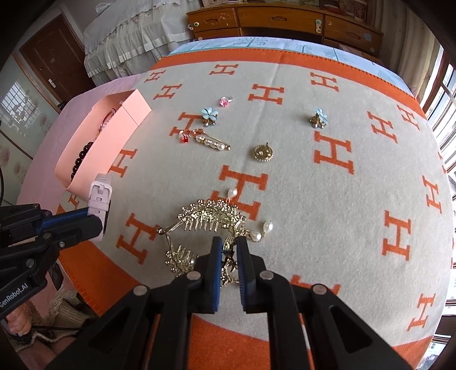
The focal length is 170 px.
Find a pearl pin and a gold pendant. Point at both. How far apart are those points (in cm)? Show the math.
Pearl pin: at (212, 144), depth ≈ 17.8 cm
Gold pendant: at (263, 153), depth ≈ 16.3 cm
Difference in the image plane ≈ 5.2 cm
Depth difference = 17.8 − 16.3 = 1.5 cm
Straight-line distance = √(difference in the image plane² + depth difference²) = √(5.2² + 1.5²) = 5.4 cm
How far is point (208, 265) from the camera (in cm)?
8.6
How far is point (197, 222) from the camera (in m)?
0.146
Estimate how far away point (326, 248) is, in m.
0.123
